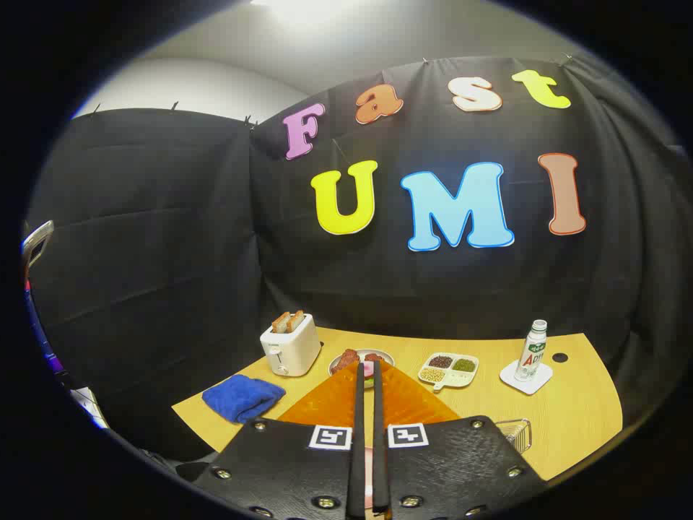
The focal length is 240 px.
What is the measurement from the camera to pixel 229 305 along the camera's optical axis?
3.360 ft

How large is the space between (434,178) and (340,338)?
762 millimetres

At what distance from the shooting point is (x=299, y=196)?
3.367ft

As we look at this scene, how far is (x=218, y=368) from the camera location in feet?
3.028

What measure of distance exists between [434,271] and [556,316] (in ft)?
1.602

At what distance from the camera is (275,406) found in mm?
486

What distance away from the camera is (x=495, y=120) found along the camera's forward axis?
556mm

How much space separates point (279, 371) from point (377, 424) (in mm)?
657

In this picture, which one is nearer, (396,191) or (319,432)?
(319,432)

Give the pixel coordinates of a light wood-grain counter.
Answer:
[574,412]

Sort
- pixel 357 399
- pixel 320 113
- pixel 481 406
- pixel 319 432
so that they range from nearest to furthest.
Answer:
pixel 319 432, pixel 357 399, pixel 481 406, pixel 320 113

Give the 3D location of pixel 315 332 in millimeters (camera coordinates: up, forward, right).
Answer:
(-283, 773, -109)

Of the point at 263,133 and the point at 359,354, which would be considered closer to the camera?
the point at 359,354

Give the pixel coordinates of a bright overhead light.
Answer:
(307,9)

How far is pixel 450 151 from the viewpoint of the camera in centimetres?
67.3

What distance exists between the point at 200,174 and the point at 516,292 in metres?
1.409

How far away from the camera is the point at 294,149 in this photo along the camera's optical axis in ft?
3.236

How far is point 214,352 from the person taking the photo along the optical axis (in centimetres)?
92.7

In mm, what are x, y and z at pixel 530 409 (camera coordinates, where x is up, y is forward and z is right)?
(-375, 288, 389)
